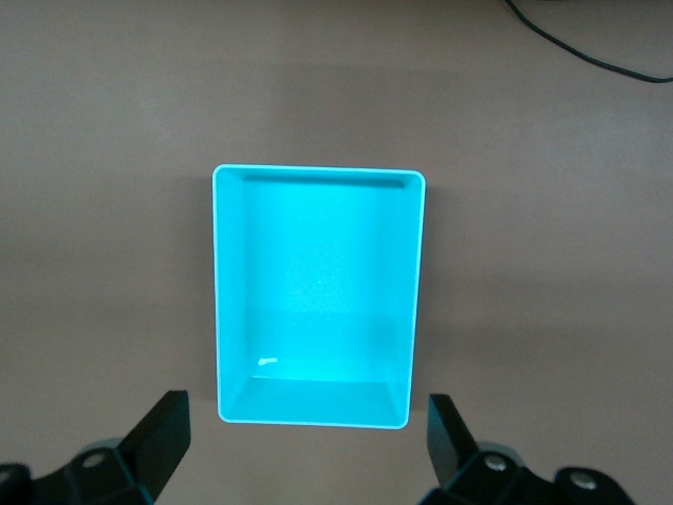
Input: How far should the fingers shift up or down, in the wrist frame, to be in line with the turquoise bin at 319,244 in cm?
Output: 2.6 centimetres up
Input: Report the distance the turquoise bin at 319,244 lies ahead of the fingertips along the gripper's heading. Report lengths in cm.
Output: 41.3 centimetres
